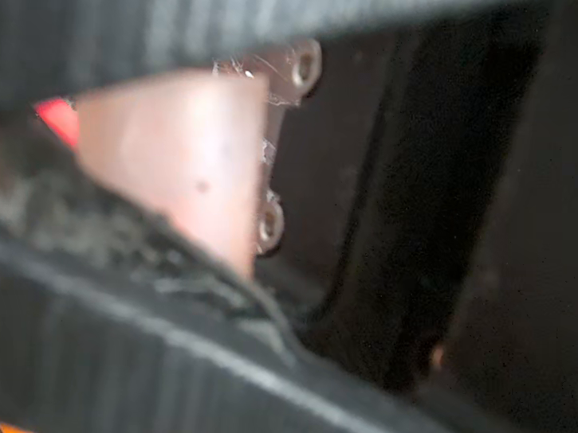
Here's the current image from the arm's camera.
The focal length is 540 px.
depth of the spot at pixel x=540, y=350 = 5.2 cm
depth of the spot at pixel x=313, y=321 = 7.0 cm
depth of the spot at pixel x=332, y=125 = 7.2 cm
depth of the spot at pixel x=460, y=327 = 5.7 cm
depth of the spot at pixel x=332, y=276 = 7.0 cm
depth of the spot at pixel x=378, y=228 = 6.7 cm
